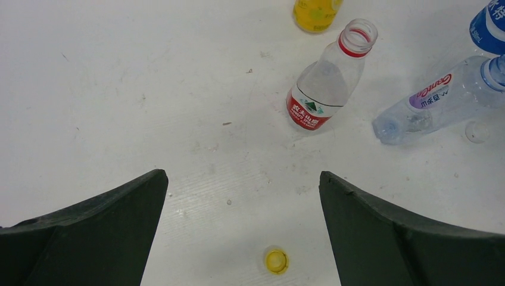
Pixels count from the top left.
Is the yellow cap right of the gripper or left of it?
right
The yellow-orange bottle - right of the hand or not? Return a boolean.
true
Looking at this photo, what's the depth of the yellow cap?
322 mm
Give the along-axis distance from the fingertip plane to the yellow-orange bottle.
319 mm
